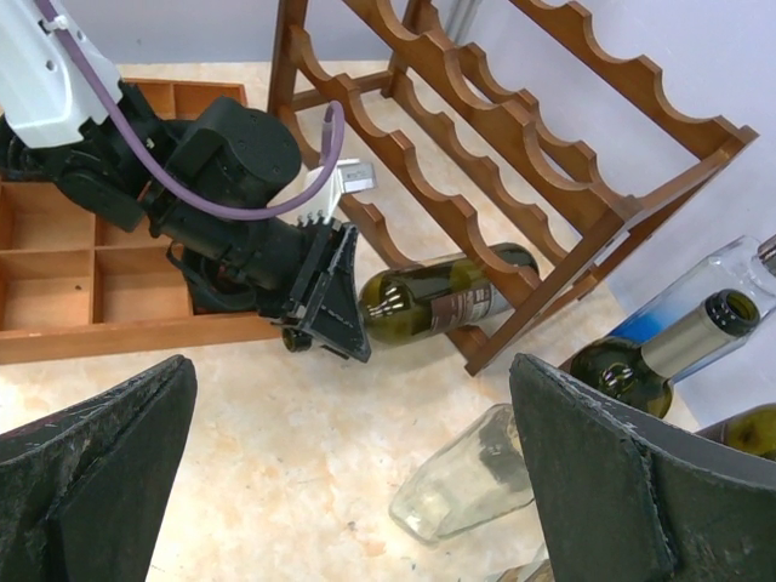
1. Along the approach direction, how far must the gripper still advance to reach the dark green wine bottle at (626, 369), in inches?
4.6
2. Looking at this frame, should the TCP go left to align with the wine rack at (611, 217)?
no
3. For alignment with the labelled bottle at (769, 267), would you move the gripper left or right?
right
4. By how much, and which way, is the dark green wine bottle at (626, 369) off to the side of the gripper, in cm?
right: 18.8
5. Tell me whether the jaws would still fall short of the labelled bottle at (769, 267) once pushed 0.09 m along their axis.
yes
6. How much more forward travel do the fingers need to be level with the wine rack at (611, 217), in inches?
8.2
